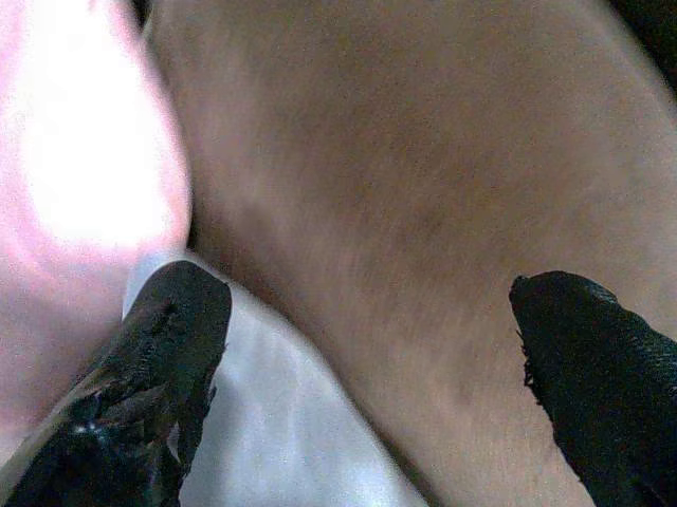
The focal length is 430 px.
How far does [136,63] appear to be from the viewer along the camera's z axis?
27.3cm

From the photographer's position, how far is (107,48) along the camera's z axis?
10.48 inches

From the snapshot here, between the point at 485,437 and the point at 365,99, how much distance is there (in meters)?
0.187

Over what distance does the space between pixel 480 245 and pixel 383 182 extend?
0.061 metres

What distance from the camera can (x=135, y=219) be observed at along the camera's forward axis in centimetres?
22.4

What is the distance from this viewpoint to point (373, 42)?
253 mm

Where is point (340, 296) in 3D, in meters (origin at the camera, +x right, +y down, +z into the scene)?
(0.000, 0.022, 0.213)

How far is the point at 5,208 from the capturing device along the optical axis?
21.5 cm

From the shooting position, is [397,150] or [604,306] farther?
[397,150]

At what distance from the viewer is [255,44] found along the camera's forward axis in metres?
0.242

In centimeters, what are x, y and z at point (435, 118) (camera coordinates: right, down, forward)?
(5.5, -7.7, 24.5)

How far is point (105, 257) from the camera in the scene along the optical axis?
0.216 metres

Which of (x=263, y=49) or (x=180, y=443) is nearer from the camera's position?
(x=180, y=443)

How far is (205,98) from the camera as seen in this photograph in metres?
0.241

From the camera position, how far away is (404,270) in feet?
0.704

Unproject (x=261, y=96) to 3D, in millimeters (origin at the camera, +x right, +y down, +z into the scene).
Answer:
(-43, -86, 234)

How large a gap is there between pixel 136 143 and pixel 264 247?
0.336 ft

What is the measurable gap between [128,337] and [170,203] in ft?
0.617

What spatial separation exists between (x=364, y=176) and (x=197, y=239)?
10.4 centimetres

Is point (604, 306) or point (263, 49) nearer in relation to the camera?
point (604, 306)
